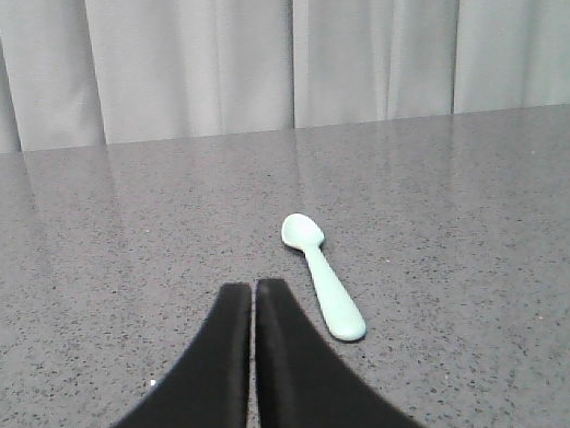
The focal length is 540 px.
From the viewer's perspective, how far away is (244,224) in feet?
1.569

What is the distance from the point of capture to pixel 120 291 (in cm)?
38.3

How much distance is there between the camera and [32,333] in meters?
0.342

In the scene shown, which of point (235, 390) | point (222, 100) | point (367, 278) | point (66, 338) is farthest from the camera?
point (222, 100)

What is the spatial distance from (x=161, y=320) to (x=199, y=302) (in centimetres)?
2.9

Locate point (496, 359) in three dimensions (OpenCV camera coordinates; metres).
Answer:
(0.111, 0.077, 0.303)

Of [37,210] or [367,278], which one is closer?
[367,278]

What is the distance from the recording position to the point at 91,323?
1.143 feet

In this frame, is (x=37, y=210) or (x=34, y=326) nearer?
(x=34, y=326)

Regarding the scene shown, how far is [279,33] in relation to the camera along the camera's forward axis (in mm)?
732

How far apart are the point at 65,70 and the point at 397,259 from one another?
542mm

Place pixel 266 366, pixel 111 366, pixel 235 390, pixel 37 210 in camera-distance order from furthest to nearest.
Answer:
pixel 37 210 > pixel 111 366 > pixel 266 366 > pixel 235 390

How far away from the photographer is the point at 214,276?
15.63 inches

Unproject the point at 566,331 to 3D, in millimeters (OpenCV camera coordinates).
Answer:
(157, 65, 322)

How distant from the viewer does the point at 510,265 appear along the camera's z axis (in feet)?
1.288

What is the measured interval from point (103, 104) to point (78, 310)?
44.7 cm

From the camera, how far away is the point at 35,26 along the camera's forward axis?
68.5 cm

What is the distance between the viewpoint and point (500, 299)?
35.4cm

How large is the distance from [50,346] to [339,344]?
174mm

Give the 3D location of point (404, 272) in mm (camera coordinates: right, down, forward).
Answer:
(83, 40, 390)

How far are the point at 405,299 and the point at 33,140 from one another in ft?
1.977

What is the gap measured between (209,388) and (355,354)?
244 millimetres
